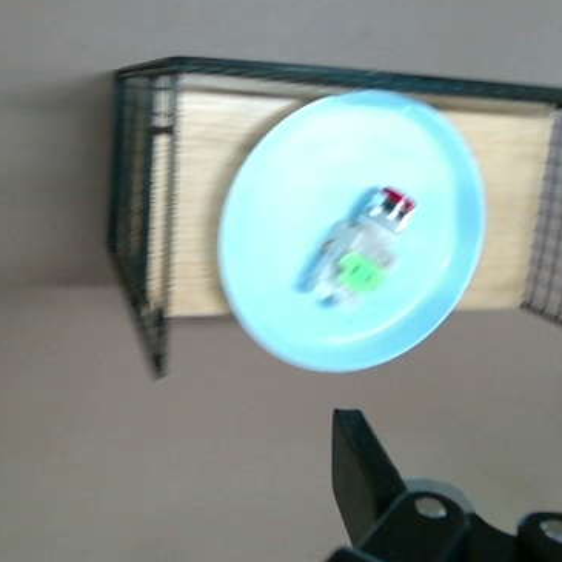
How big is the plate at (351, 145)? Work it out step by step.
Physical size: about 18.3 cm
Edge pixels: (351, 93), (351, 370)
Size in pixels = 370 - 93 = 277 px
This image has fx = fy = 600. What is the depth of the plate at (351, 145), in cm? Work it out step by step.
Depth = focal length * physical size / size in pixels = 600 * 18.3 / 277 = 39.6 cm
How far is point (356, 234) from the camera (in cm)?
36.7
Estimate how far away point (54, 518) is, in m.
0.566
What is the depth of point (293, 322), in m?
0.395
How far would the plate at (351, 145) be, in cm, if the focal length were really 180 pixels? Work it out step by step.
Depth = focal length * physical size / size in pixels = 180 * 18.3 / 277 = 11.9 cm
